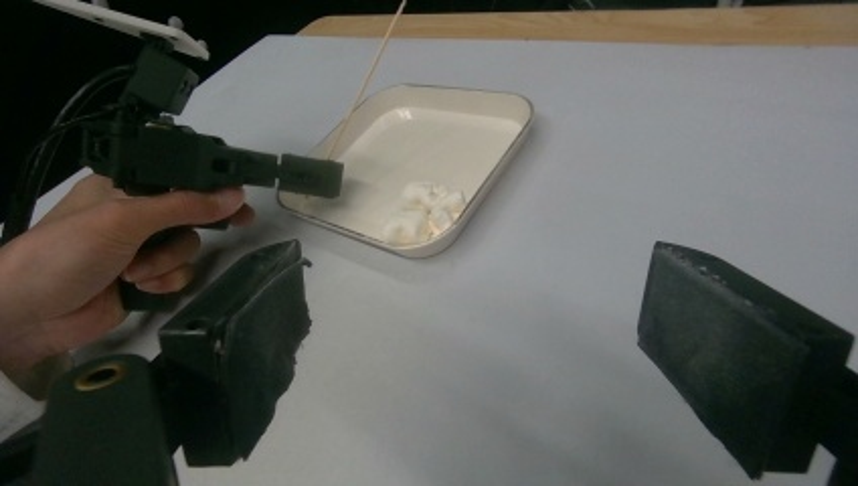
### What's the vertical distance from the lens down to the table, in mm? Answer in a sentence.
The camera is 189 mm above the table.

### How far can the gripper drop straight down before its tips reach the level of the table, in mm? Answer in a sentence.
The fingertips are 102 mm off the table.

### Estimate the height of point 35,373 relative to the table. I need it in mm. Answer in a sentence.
Point 35,373 is 33 mm above the table.

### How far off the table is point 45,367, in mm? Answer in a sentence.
Measured up from the table, point 45,367 is at 32 mm.

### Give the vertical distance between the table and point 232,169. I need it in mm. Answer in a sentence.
Relative to the table, the height of point 232,169 is 69 mm.

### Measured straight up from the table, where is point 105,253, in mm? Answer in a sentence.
Relative to the table, the height of point 105,253 is 73 mm.

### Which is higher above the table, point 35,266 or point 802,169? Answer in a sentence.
The one that's higher is point 35,266.

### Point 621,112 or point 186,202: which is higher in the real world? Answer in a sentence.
Of point 621,112 and point 186,202, point 186,202 is higher.

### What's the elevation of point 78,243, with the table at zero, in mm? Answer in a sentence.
Measured up from the table, point 78,243 is at 82 mm.

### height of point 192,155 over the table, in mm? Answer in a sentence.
Measured up from the table, point 192,155 is at 86 mm.

